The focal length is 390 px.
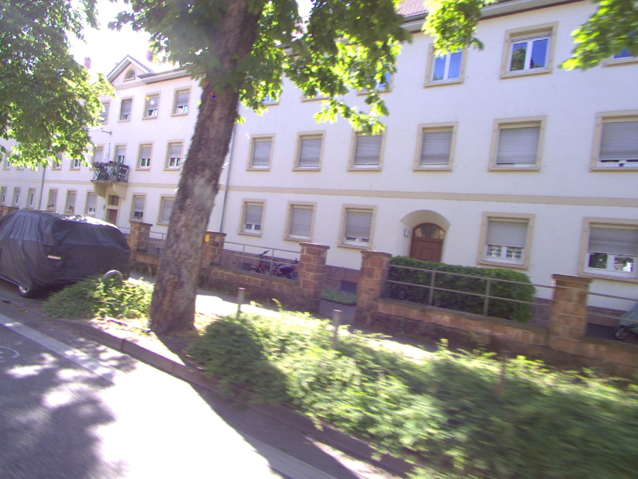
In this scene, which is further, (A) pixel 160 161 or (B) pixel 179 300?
(A) pixel 160 161

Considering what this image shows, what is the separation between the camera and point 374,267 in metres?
8.74

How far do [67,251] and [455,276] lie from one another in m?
7.66

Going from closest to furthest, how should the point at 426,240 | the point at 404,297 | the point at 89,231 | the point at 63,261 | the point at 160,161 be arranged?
the point at 63,261, the point at 89,231, the point at 404,297, the point at 426,240, the point at 160,161

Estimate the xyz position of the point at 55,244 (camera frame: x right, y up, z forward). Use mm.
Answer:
(-4867, -82, 7012)

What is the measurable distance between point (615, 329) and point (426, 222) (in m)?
6.35

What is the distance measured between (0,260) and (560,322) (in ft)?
35.2

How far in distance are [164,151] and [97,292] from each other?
1752 cm

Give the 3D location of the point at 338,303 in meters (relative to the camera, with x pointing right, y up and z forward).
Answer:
(0.58, -1.89, 12.06)

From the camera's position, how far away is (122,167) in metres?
23.4

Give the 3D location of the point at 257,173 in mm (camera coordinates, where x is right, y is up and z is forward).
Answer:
(-2937, 2999, 18631)

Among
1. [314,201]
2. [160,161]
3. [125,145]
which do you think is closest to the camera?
[314,201]

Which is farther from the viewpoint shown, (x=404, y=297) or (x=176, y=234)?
(x=404, y=297)

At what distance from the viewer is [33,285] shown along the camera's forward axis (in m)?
7.05

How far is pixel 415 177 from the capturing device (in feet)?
48.3

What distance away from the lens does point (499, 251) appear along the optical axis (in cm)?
1334

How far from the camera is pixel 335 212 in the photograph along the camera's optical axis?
53.4 ft

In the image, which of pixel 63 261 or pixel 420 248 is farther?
pixel 420 248

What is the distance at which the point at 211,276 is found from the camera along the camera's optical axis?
1123 centimetres

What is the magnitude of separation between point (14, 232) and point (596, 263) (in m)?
15.2

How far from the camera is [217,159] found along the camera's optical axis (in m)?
5.82

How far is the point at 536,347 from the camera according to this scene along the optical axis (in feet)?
23.0

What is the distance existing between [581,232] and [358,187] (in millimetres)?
7468
